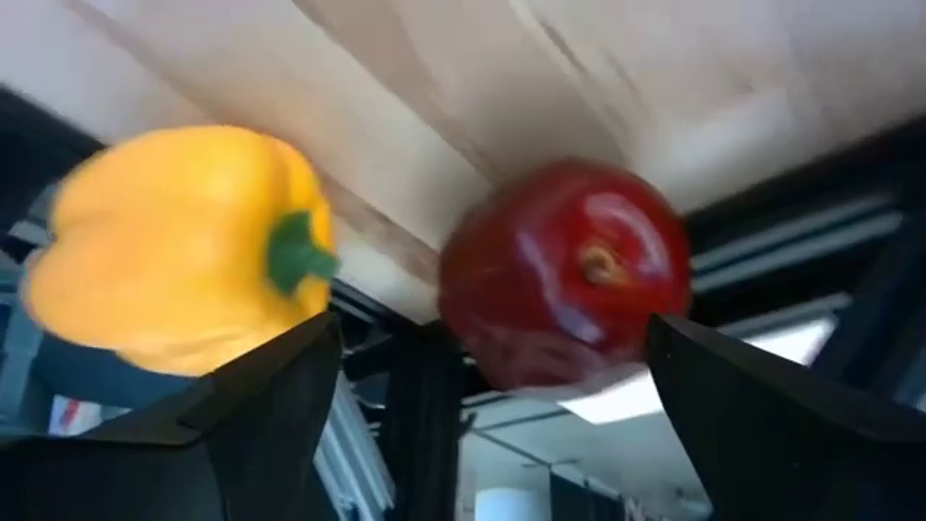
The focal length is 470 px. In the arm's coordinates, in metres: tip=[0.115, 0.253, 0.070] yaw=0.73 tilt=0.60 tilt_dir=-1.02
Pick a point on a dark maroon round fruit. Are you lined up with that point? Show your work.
Dark maroon round fruit: at (566, 275)
Where the gripper would land if lowered vertically: (517, 207)
Error right in the picture: about 0.015 m
Error up in the picture: about -0.010 m
Picture right, in the arm's axes = (cos(yaw), sin(yaw)) = (cos(0.73), sin(0.73)) = (0.745, 0.667)
Picture up, in the arm's axes = (-sin(yaw), cos(yaw)) = (-0.667, 0.745)
Move = error right * picture right + error up * picture up = 0.015 * (0.745, 0.667) + (-0.010) * (-0.667, 0.745) = (0.018, 0.003) m
Target = tip + move = (0.115, 0.253) + (0.018, 0.003) = (0.133, 0.256) m
Length of the move = sqrt(0.018^2 + 0.003^2) = 0.018 m
Lined up (within 0.02 m)? 0.018 < 0.02, so yes
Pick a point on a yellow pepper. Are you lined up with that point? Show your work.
Yellow pepper: at (175, 248)
Where the gripper would land if lowered vertically: (517, 207)
Error right in the picture: about -0.091 m
Error up in the picture: about -0.001 m
Picture right, in the arm's axes = (cos(yaw), sin(yaw)) = (cos(0.73), sin(0.73)) = (0.745, 0.667)
Picture up, in the arm's axes = (-sin(yaw), cos(yaw)) = (-0.667, 0.745)
Move = error right * picture right + error up * picture up = -0.091 * (0.745, 0.667) + (-0.001) * (-0.667, 0.745) = (-0.067, -0.061) m
Target = tip + move = (0.115, 0.253) + (-0.067, -0.061) = (0.048, 0.192) m
Length of the move = sqrt((-0.067)^2 + (-0.061)^2) = 0.091 m
Lined up (within 0.02 m)? 0.091 >= 0.02, so no
